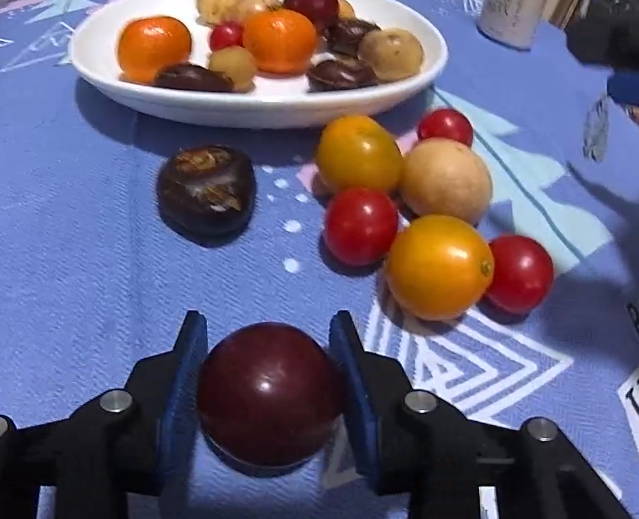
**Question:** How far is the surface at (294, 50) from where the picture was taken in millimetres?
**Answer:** 224 mm

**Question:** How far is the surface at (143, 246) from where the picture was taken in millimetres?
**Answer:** 161 mm

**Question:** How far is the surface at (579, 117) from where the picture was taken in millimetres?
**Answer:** 284 mm

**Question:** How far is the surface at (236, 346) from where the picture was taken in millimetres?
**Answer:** 101 mm

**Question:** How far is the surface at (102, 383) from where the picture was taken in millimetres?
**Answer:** 123 mm

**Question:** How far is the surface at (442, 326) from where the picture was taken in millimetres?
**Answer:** 156 mm

